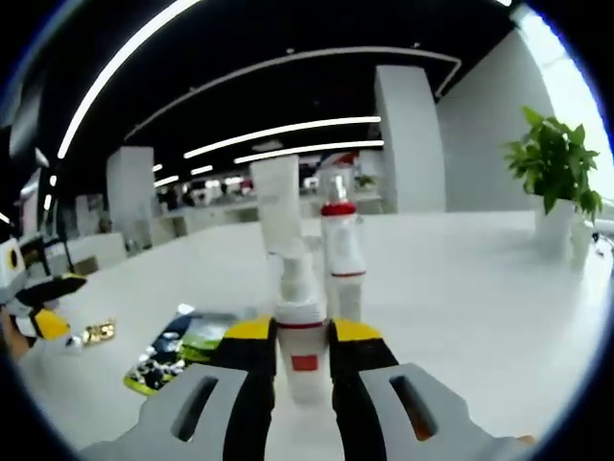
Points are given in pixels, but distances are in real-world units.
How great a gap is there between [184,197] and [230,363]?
15.629 feet

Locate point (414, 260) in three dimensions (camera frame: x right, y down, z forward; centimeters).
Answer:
(24.0, 6.6, 39.5)

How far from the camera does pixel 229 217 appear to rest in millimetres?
2626

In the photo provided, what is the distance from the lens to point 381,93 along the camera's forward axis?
2197 mm

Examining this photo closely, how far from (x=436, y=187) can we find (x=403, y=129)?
897mm

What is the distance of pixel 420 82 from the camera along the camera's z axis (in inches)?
74.78

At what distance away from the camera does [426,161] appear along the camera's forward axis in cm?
224.3

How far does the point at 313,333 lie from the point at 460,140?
10.766 feet

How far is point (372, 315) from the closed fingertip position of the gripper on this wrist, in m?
0.14

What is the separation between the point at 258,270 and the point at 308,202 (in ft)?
6.64

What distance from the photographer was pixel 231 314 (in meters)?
0.26

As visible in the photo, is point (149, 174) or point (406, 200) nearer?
point (406, 200)

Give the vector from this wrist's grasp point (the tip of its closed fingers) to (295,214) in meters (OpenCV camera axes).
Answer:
(-0.021, -0.074, 0.108)

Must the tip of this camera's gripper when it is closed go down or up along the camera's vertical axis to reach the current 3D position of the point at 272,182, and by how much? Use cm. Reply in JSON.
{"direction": "up", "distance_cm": 10.9}

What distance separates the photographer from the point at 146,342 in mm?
173

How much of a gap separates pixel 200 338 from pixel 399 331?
22.9 cm

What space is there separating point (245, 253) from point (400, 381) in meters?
0.56

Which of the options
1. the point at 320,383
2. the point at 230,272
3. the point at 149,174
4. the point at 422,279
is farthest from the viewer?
the point at 149,174

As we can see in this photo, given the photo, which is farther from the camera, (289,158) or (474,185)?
(474,185)

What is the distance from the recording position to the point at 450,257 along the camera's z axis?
14.77 inches

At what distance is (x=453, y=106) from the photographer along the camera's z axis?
6.487 ft

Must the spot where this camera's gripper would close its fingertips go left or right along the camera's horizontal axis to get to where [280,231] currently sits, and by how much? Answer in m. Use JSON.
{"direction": "left", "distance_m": 0.039}

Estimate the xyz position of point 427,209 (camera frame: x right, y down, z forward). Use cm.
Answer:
(165.9, -27.8, 238.9)

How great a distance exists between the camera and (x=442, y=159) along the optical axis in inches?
86.20

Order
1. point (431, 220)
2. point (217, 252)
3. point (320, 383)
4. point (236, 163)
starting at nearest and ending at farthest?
point (320, 383) → point (217, 252) → point (431, 220) → point (236, 163)

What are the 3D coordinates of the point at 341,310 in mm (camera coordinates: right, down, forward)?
(30, 66, 157)

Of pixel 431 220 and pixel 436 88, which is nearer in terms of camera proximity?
pixel 431 220
